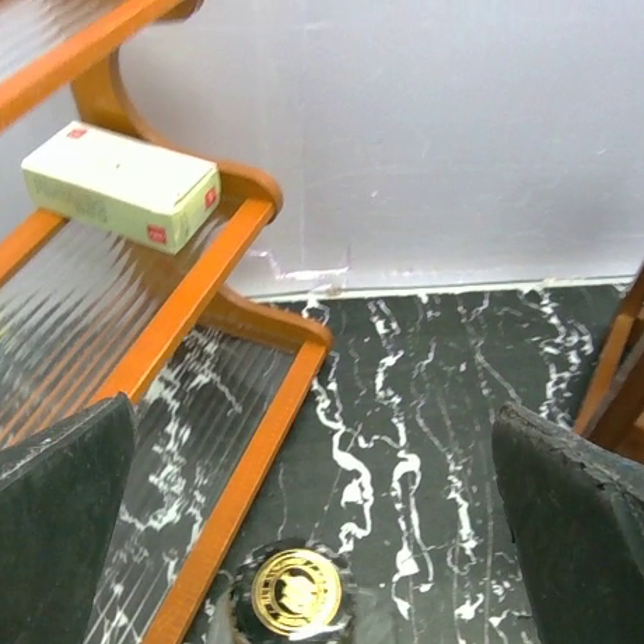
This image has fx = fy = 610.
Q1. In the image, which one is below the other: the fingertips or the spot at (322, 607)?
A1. The spot at (322, 607).

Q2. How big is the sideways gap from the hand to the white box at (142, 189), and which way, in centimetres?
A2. 10.5 cm to the left.

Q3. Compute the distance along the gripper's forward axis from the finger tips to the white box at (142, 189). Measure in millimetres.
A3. 225 mm.

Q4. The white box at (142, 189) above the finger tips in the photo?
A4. Yes.

